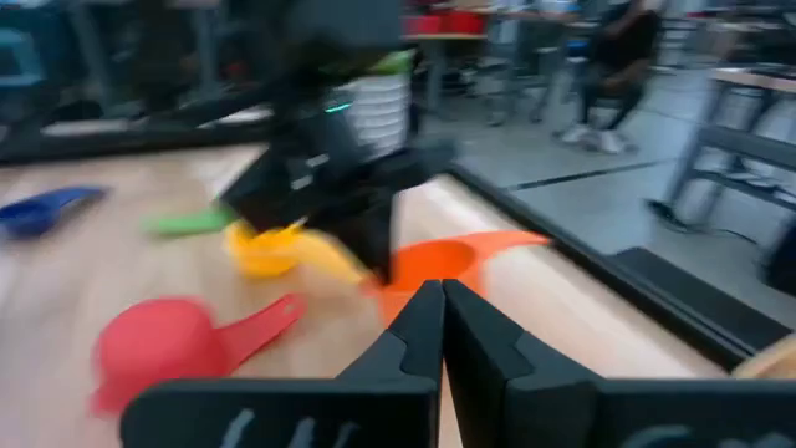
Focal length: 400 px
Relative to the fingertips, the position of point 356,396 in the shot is lower.
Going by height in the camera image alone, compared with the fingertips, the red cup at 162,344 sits lower.
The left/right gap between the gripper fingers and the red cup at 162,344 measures 15.6 cm left.
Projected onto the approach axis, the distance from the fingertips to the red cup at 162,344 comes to 10.7 cm.
